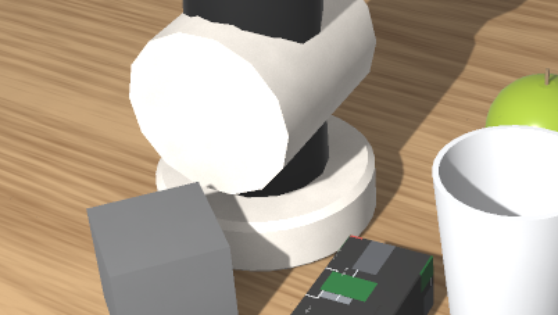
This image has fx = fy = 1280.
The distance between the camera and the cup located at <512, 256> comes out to 0.572 m.
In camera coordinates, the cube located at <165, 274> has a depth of 0.641 m.
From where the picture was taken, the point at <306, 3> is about 0.667 m away.
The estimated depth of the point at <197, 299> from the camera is 0.656 m.
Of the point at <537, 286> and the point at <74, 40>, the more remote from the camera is the point at <74, 40>.
